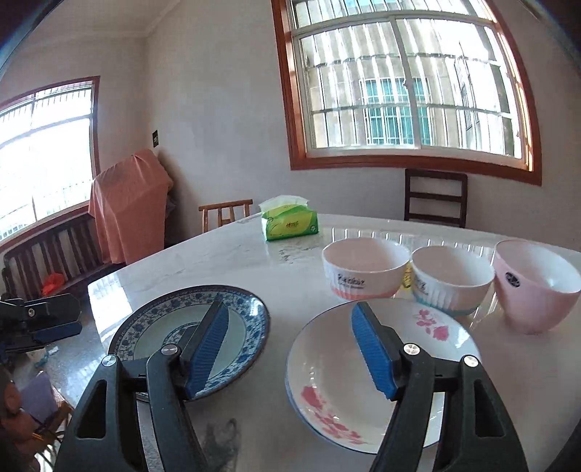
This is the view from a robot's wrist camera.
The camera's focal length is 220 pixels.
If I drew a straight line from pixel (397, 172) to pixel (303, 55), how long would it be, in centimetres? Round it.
About 109 centimetres apart.

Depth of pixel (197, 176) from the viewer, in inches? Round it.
I'd estimate 74 inches.

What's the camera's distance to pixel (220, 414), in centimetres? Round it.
Approximately 14 centimetres.

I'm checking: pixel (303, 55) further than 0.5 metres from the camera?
Yes.

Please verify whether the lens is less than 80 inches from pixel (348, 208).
Yes.

